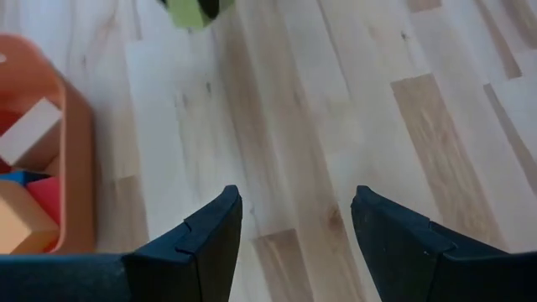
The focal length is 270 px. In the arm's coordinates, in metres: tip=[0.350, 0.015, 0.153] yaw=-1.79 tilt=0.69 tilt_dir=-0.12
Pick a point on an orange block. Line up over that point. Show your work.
Orange block: pixel (28, 229)
Going straight down, the gripper lands at: (297, 226)
Gap right in the picture ≈ -0.193 m
Gap up in the picture ≈ -0.005 m
Picture right, in the arm's axes = (cos(yaw), sin(yaw)) = (cos(-1.79), sin(-1.79)) = (-0.217, -0.976)
Picture up, in the arm's axes = (-sin(yaw), cos(yaw)) = (0.976, -0.217)
Move = gap right × picture right + gap up × picture up = -0.193 × (-0.217, -0.976) + (-0.005) × (0.976, -0.217) = (0.037, 0.189) m
New position = tip + move = (0.350, 0.015) + (0.037, 0.189) = (0.387, 0.204) m
Length of the move = √(0.037² + 0.189²) = 0.193 m
Lined up already (within 0.02 m)? 0.193 ≥ 0.02, so no
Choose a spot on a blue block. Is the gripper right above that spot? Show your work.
Blue block: pixel (23, 177)
Going straight down, the gripper lands at: (297, 226)
Gap right in the picture ≈ -0.228 m
Gap up in the picture ≈ 0.039 m
Picture right, in the arm's axes = (cos(yaw), sin(yaw)) = (cos(-1.79), sin(-1.79)) = (-0.217, -0.976)
Picture up, in the arm's axes = (-sin(yaw), cos(yaw)) = (0.976, -0.217)
Move = gap right × picture right + gap up × picture up = -0.228 × (-0.217, -0.976) + 0.039 × (0.976, -0.217) = (0.088, 0.214) m
New position = tip + move = (0.350, 0.015) + (0.088, 0.214) = (0.438, 0.229) m
Length of the move = √(0.088² + 0.214²) = 0.231 m
Lined up (within 0.02 m)? 0.231 ≥ 0.02, so no
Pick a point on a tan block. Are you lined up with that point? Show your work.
Tan block: pixel (30, 139)
Going straight down, the gripper lands at: (297, 226)
Gap right in the picture ≈ -0.228 m
Gap up in the picture ≈ 0.072 m
Picture right, in the arm's axes = (cos(yaw), sin(yaw)) = (cos(-1.79), sin(-1.79)) = (-0.217, -0.976)
Picture up, in the arm's axes = (-sin(yaw), cos(yaw)) = (0.976, -0.217)
Move = gap right × picture right + gap up × picture up = -0.228 × (-0.217, -0.976) + 0.072 × (0.976, -0.217) = (0.120, 0.207) m
New position = tip + move = (0.350, 0.015) + (0.120, 0.207) = (0.470, 0.222) m
Length of the move = √(0.120² + 0.207²) = 0.239 m
Lined up (within 0.02 m)? 0.239 ≥ 0.02, so no
